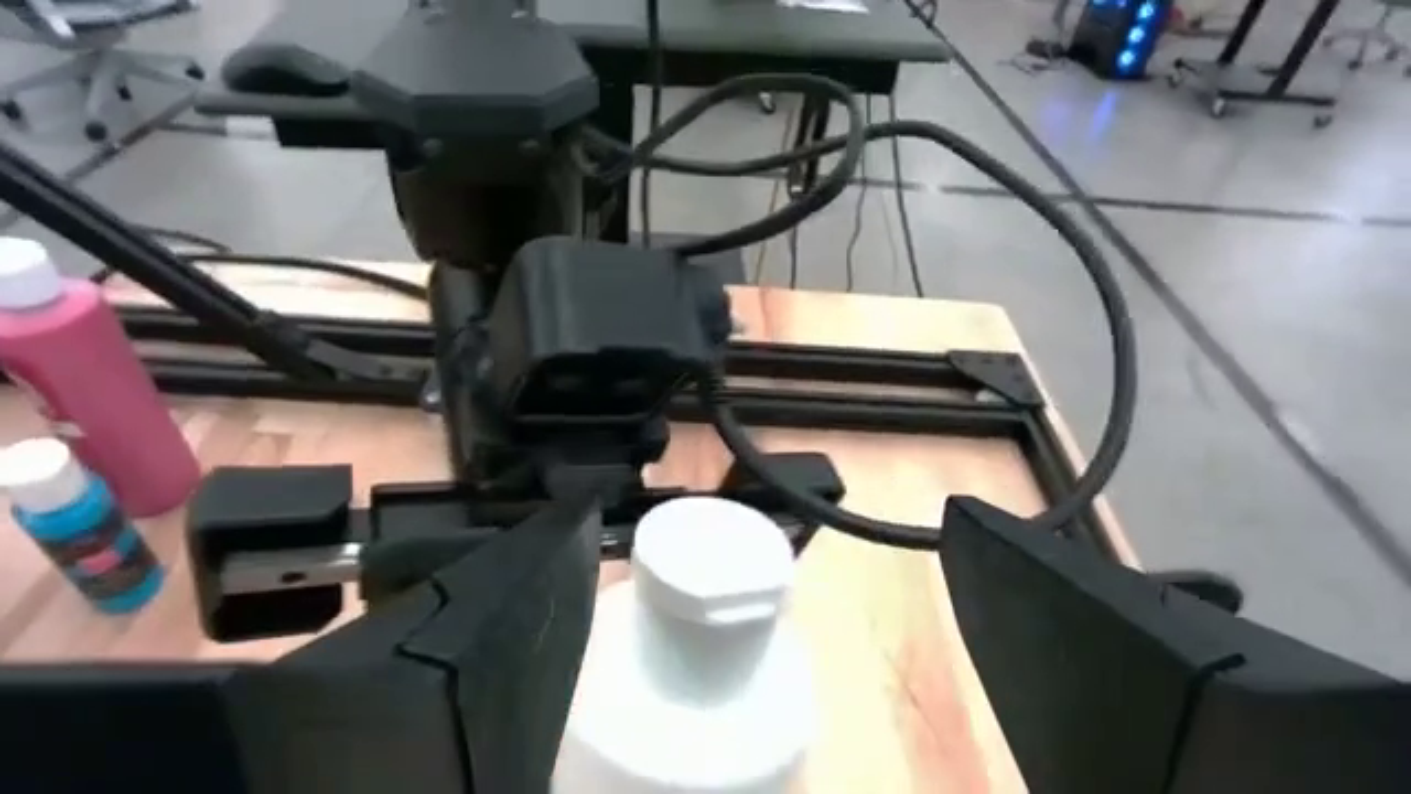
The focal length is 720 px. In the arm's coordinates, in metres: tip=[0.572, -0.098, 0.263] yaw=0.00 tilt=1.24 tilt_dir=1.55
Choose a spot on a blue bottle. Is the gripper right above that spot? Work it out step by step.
Blue bottle: at (67, 510)
Spot straight below the gripper: (725, 758)
Error right in the image ≈ -0.293 m
Error up in the image ≈ 0.146 m
Image right, in the arm's axes = (cos(yaw), sin(yaw)) = (cos(0.00), sin(0.00)) = (1.000, 0.000)
Image up, in the arm's axes = (-sin(yaw), cos(yaw)) = (0.000, 1.000)
Move = error right × image right + error up × image up = -0.293 × (1.000, 0.000) + 0.146 × (0.000, 1.000) = (-0.293, 0.146) m
Goal = tip + move = (0.572, -0.098) + (-0.293, 0.146) = (0.279, 0.048) m
Length of the move = √((-0.293)² + 0.146²) = 0.327 m
Lined up (within 0.02 m)? 0.327 ≥ 0.02, so no
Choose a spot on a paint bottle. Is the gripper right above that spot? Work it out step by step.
Paint bottle: at (71, 362)
Spot straight below the gripper: (725, 758)
Error right in the image ≈ -0.311 m
Error up in the image ≈ 0.204 m
Image right, in the arm's axes = (cos(yaw), sin(yaw)) = (cos(0.00), sin(0.00)) = (1.000, 0.000)
Image up, in the arm's axes = (-sin(yaw), cos(yaw)) = (0.000, 1.000)
Move = error right × image right + error up × image up = -0.311 × (1.000, 0.000) + 0.204 × (0.000, 1.000) = (-0.311, 0.204) m
Goal = tip + move = (0.572, -0.098) + (-0.311, 0.204) = (0.261, 0.106) m
Length of the move = √((-0.311)² + 0.204²) = 0.372 m
Lined up (within 0.02 m)? 0.372 ≥ 0.02, so no
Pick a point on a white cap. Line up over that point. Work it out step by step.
White cap: at (40, 473)
Spot straight below the gripper: (725, 758)
Error right in the image ≈ -0.295 m
Error up in the image ≈ 0.148 m
Image right, in the arm's axes = (cos(yaw), sin(yaw)) = (cos(0.00), sin(0.00)) = (1.000, 0.000)
Image up, in the arm's axes = (-sin(yaw), cos(yaw)) = (0.000, 1.000)
Move = error right × image right + error up × image up = -0.295 × (1.000, 0.000) + 0.148 × (0.000, 1.000) = (-0.295, 0.148) m
Goal = tip + move = (0.572, -0.098) + (-0.295, 0.148) = (0.277, 0.050) m
Length of the move = √((-0.295)² + 0.148²) = 0.330 m
Lined up already (within 0.02 m)? 0.330 ≥ 0.02, so no
